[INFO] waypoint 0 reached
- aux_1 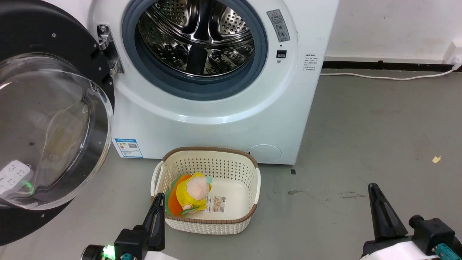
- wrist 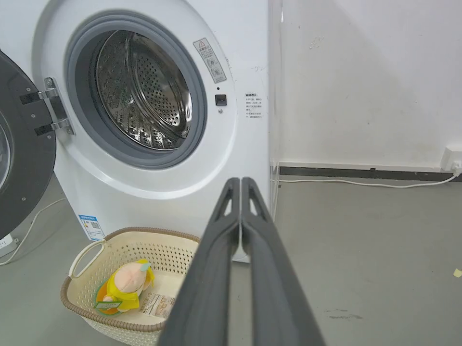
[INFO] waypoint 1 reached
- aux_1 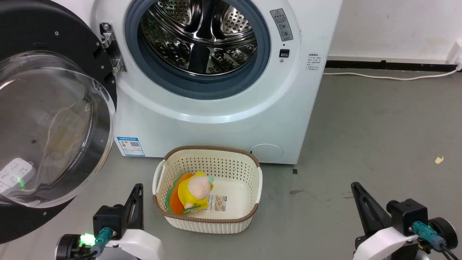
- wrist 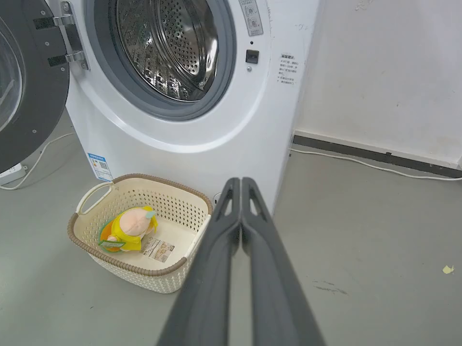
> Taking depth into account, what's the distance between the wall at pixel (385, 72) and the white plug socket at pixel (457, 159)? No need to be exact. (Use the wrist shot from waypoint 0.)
I'd say 0.44 m.
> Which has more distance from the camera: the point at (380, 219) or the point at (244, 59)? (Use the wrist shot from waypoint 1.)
the point at (380, 219)
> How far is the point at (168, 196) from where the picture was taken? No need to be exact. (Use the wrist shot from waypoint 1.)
Close to 0.66 m.
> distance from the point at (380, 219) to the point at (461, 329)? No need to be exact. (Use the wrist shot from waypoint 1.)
approx 0.34 m
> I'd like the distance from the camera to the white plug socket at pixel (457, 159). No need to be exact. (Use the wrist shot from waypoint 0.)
Roughly 0.86 m.
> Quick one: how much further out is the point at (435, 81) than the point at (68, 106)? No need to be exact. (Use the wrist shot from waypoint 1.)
About 0.12 m.
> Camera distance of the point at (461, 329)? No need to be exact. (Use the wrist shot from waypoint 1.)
I'd estimate 0.51 m.
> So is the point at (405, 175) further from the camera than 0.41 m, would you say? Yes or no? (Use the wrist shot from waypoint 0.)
yes
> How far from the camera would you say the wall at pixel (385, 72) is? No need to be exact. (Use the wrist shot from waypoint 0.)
Somewhere near 0.81 m.
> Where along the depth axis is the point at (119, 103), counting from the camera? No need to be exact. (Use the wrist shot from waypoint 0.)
About 0.69 m.
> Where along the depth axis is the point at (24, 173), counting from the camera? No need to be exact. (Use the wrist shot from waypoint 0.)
Close to 0.53 m.
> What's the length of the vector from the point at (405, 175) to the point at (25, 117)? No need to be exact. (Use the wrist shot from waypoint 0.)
Around 1.28 m, point to point.
